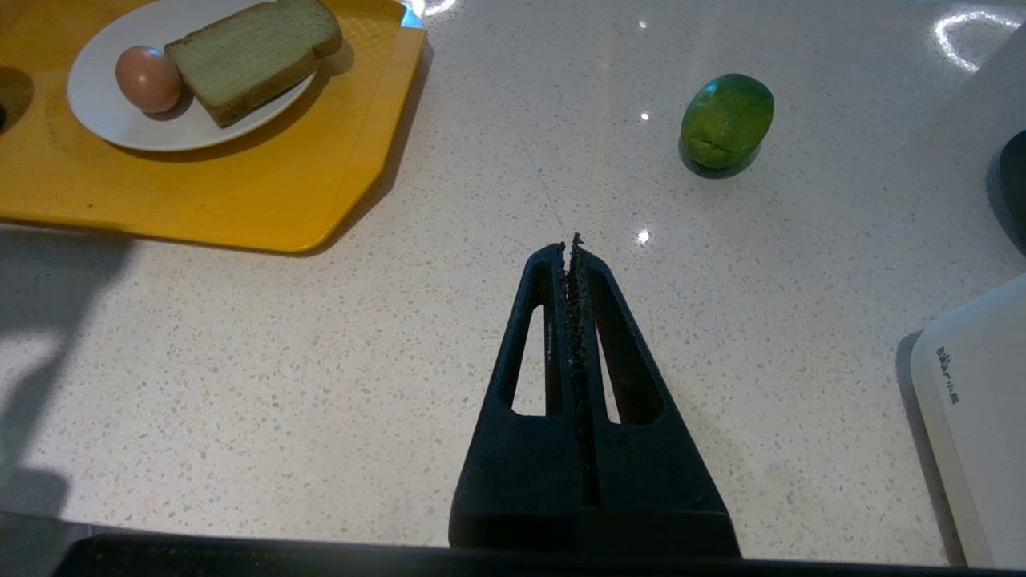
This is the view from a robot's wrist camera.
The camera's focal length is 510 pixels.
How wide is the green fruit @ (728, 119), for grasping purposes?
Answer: 6.0 cm
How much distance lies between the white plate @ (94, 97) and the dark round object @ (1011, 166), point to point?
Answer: 76.7 cm
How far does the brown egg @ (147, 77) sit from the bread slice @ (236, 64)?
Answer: 6.6 cm
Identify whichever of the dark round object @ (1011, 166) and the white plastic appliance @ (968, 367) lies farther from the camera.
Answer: the dark round object
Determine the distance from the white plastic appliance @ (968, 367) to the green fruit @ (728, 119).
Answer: 22.0 cm
